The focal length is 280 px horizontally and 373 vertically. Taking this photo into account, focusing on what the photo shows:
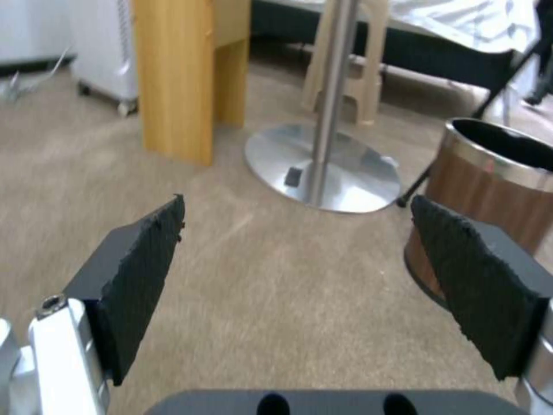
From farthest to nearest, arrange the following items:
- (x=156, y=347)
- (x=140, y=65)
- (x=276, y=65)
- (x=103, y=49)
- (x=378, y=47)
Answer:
(x=276, y=65), (x=378, y=47), (x=103, y=49), (x=140, y=65), (x=156, y=347)

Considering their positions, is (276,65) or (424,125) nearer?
(424,125)

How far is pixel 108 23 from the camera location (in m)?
0.966

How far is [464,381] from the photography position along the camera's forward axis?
1.487 ft

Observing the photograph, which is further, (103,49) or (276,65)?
(276,65)

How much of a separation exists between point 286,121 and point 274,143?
0.279m

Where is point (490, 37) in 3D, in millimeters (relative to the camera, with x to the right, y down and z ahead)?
(1104, -648, 1434)

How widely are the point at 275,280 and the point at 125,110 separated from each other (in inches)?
33.63

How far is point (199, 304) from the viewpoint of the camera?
0.499m

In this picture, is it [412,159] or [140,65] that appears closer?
[140,65]

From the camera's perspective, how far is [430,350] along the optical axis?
1.599 feet

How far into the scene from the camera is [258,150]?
3.181 feet

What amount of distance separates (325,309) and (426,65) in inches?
59.82

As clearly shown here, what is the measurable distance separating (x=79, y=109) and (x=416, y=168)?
131.4 centimetres

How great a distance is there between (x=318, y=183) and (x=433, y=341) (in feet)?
1.493

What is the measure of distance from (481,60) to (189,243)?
1653 millimetres

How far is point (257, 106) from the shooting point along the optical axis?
4.520 ft

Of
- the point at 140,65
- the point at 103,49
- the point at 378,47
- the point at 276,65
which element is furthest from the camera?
the point at 276,65

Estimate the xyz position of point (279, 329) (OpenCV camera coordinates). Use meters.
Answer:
(0.003, 0.163, 0.482)

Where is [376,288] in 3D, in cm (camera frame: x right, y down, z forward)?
(20.8, 13.2, 58.3)

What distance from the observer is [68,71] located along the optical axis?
1.365 metres

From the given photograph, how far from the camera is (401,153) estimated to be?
1.180 m

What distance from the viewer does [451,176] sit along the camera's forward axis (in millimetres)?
530
